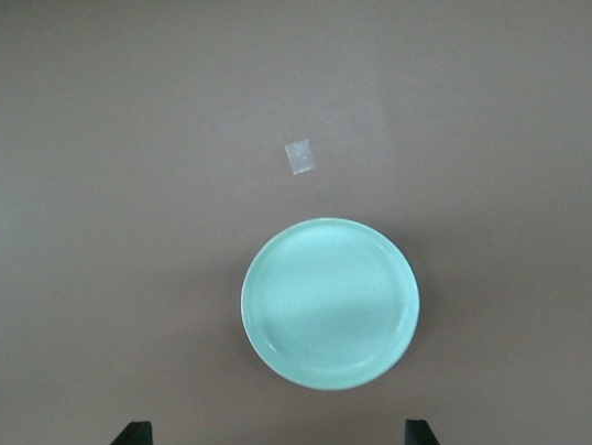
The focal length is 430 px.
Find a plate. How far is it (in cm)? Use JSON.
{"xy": [330, 296], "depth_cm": 46.0}
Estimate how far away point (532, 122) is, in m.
0.419
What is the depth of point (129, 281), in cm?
46.4
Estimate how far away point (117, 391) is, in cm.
49.0
